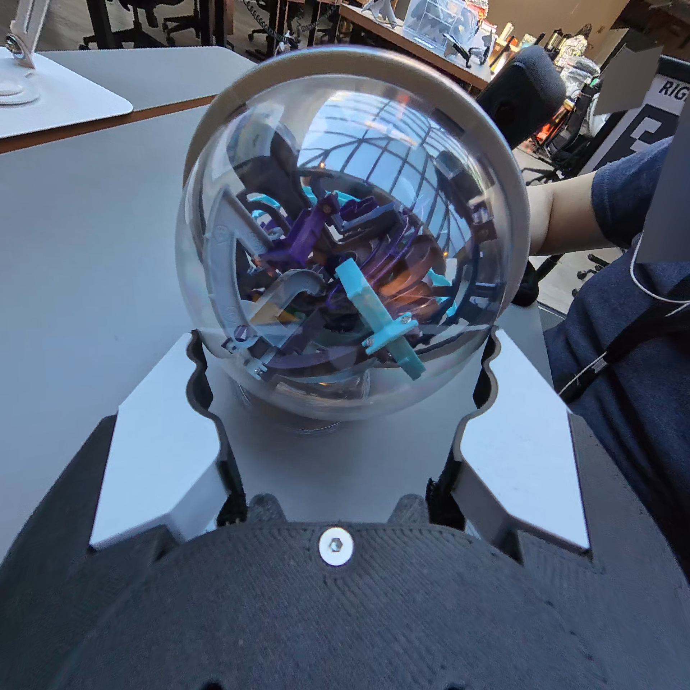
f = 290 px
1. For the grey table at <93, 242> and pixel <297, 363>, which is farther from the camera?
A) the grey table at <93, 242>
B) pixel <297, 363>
A
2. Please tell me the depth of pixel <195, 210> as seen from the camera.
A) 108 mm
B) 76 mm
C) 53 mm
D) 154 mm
A
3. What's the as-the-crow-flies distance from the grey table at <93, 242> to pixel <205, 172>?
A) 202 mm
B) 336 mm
A
